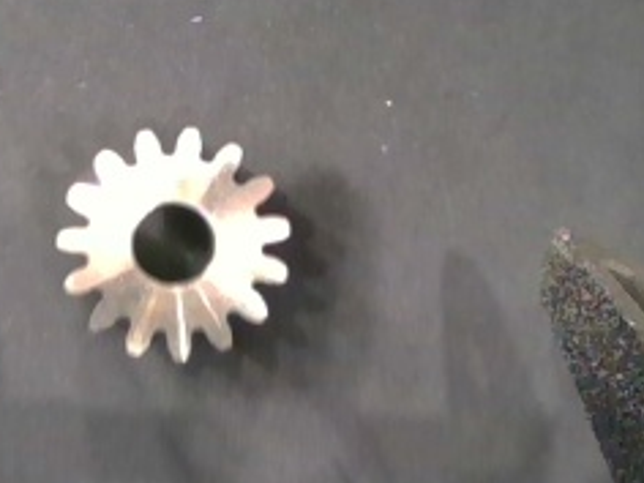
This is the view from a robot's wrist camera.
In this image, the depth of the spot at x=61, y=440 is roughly 181 mm.
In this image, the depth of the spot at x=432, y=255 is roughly 196 mm.
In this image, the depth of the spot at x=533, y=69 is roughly 200 mm.
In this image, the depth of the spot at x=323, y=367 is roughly 192 mm.
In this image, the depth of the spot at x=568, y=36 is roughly 201 mm.
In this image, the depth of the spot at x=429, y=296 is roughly 196 mm.
